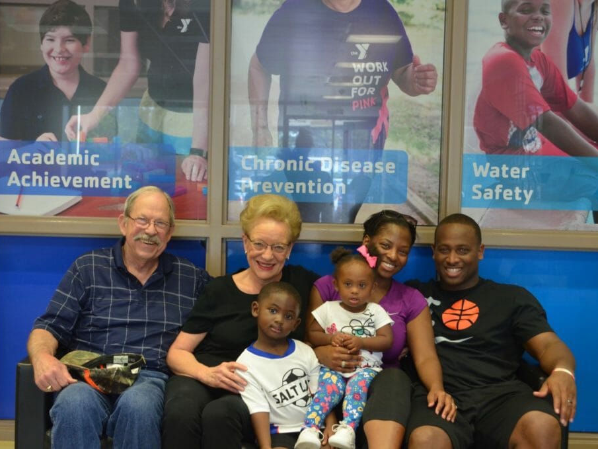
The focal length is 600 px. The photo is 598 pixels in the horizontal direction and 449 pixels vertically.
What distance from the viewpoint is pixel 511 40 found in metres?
3.14

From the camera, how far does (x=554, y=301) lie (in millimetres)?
3210

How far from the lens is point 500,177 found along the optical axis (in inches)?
125

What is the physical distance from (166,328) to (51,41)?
1.67 m

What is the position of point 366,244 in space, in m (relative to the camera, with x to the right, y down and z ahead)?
(0.31, 0.09, 2.78)

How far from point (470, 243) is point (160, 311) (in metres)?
1.45

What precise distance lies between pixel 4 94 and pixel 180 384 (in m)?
1.88

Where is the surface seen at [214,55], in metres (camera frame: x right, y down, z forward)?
(-0.44, -0.88, 3.11)

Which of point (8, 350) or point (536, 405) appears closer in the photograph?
point (536, 405)

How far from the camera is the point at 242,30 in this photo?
3.15m

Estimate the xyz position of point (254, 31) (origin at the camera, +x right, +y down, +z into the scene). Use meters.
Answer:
(-0.23, -1.02, 3.15)

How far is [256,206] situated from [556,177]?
164cm

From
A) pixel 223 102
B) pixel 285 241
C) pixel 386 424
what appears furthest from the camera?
pixel 223 102

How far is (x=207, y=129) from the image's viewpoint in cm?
317

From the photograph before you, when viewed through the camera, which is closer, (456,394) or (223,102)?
(456,394)

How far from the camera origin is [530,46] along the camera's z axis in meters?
3.14

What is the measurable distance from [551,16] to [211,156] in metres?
1.95

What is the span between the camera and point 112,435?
2.36 metres

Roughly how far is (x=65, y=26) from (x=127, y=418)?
81.8 inches

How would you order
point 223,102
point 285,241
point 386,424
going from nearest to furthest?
point 386,424
point 285,241
point 223,102

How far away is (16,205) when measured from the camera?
3210 millimetres

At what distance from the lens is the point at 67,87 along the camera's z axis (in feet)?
10.5
